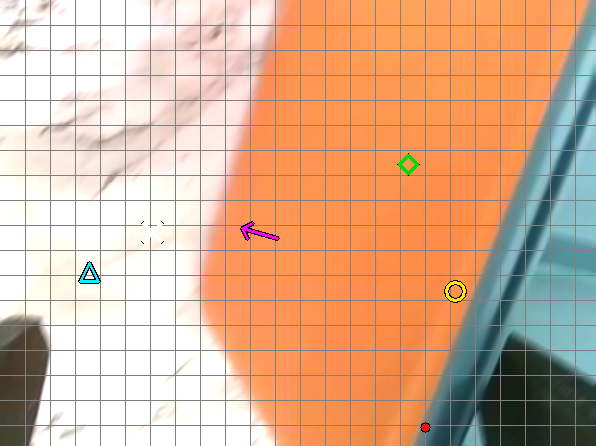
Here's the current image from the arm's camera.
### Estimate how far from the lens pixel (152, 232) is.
227 mm

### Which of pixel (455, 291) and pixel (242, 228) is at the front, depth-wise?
pixel (455, 291)

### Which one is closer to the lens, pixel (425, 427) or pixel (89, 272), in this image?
pixel (425, 427)

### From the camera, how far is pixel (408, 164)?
138 mm

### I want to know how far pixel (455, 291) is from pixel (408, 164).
29 mm

